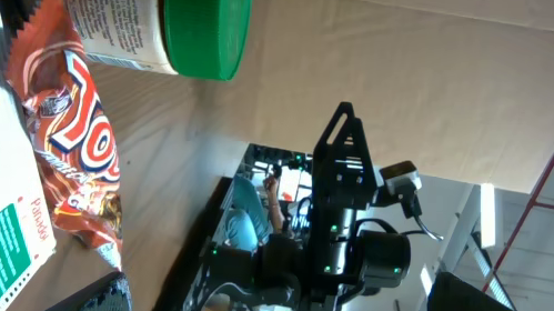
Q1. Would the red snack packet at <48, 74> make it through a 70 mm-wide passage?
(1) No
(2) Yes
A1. 2

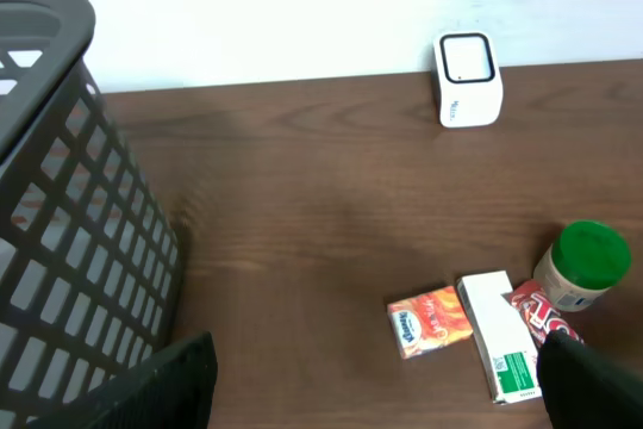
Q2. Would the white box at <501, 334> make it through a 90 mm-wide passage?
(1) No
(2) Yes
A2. 2

